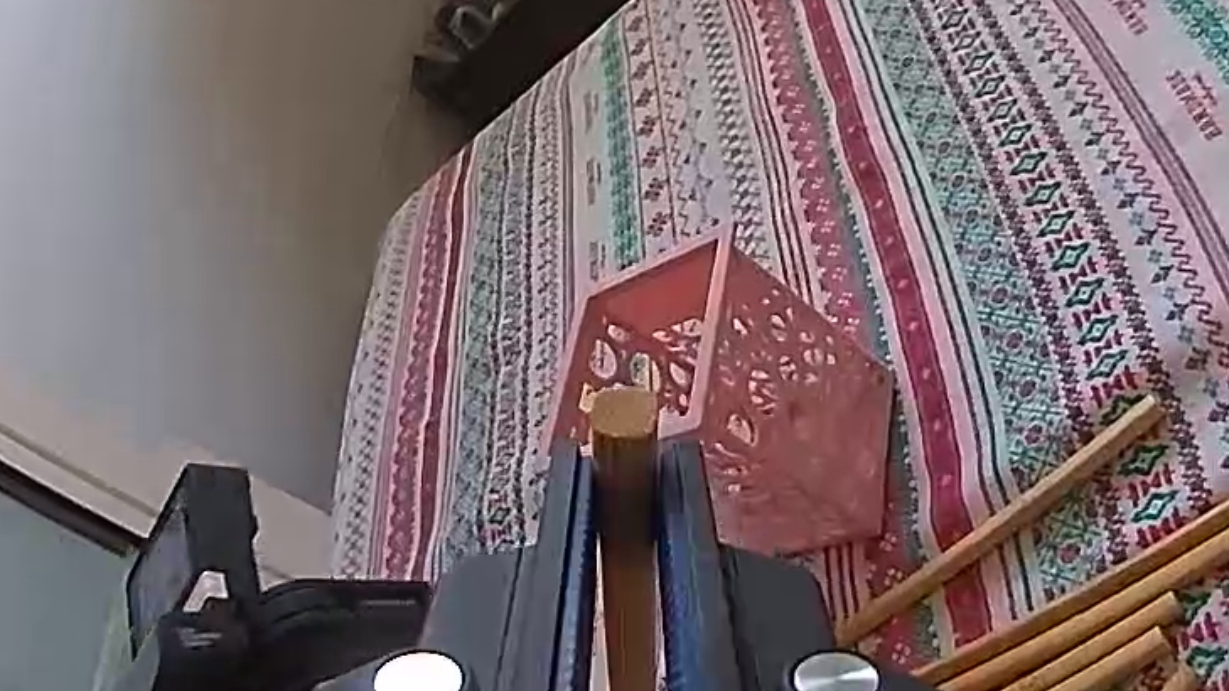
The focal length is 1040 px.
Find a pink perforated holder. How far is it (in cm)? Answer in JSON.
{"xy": [781, 401], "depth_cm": 33.1}
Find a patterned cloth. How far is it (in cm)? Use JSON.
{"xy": [968, 74], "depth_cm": 44.4}
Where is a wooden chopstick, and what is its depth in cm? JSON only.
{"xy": [1137, 417], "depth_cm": 28.7}
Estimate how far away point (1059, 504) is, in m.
0.301
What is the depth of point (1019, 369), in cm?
34.2
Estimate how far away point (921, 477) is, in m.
0.349
